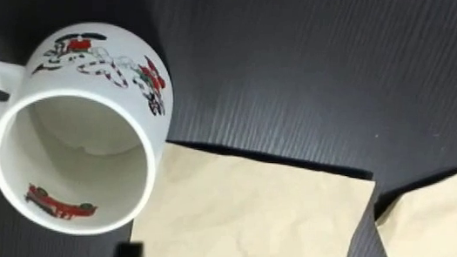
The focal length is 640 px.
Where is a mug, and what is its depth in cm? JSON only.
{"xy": [79, 125], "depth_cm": 43.9}
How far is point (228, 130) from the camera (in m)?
0.448
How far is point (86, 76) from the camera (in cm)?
32.9
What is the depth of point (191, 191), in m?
0.471
